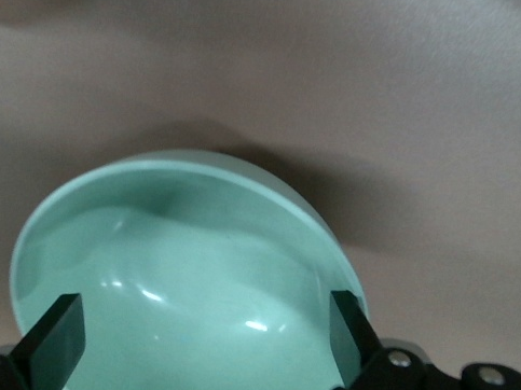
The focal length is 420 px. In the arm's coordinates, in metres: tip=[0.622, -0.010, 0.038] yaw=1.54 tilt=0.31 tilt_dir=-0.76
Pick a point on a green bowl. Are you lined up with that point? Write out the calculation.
Green bowl: pixel (205, 269)
Spot straight below the gripper: (227, 247)
Error right in the picture ≈ -0.011 m
Error up in the picture ≈ -0.013 m
Picture right, in the arm's axes = (cos(yaw), sin(yaw)) = (cos(1.54), sin(1.54)) = (0.031, 1.000)
Picture up, in the arm's axes = (-sin(yaw), cos(yaw)) = (-1.000, 0.031)
Move = error right × picture right + error up × picture up = -0.011 × (0.031, 1.000) + (-0.013) × (-1.000, 0.031) = (0.013, -0.011) m
Target = tip + move = (0.622, -0.010) + (0.013, -0.011) = (0.635, -0.021) m
Distance to move = √(0.013² + (-0.011)²) = 0.017 m
Lined up (within 0.02 m)? 0.017 < 0.02, so yes
